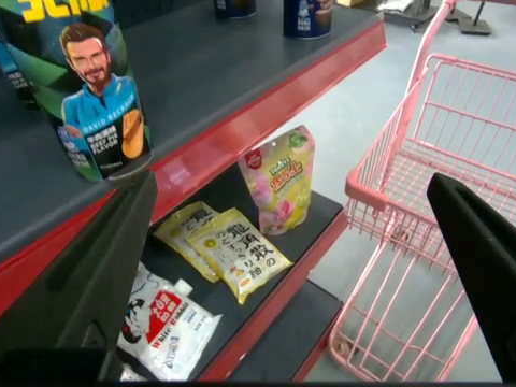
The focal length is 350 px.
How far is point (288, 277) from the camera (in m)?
0.690
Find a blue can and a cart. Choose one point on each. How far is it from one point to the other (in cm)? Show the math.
Blue can: at (307, 28), depth ≈ 45.4 cm
Cart: at (485, 139), depth ≈ 184.3 cm
Gap in the image plane ≈ 109.5 cm
Depth gap = 184.3 − 45.4 = 138.9 cm
Total distance = √(gap in the image plane² + depth gap²) = √(109.5² + 138.9²) = 176.9 cm
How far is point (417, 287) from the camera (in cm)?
119.6
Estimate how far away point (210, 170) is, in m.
0.330
